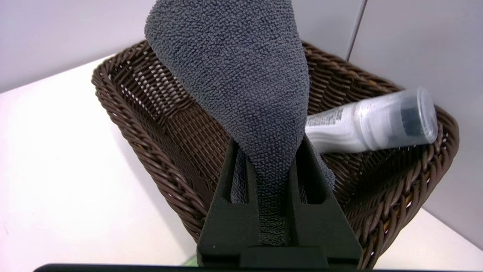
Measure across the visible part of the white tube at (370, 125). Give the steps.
Real span ≈ 3.9 cm
Opposite edges: (367, 98), (374, 150)
Span in pixels = √((374 - 367)² + (150 - 98)²) = 52 px
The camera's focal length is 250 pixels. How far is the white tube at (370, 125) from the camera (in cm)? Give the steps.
Depth = focal length · real span / span in pixels = 250 · 3.9 / 52 = 18.8 cm
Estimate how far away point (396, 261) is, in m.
0.22
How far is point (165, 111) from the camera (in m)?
0.32
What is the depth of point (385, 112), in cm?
17.1
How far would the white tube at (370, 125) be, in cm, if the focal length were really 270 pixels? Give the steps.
Depth = focal length · real span / span in pixels = 270 · 3.9 / 52 = 20.2 cm
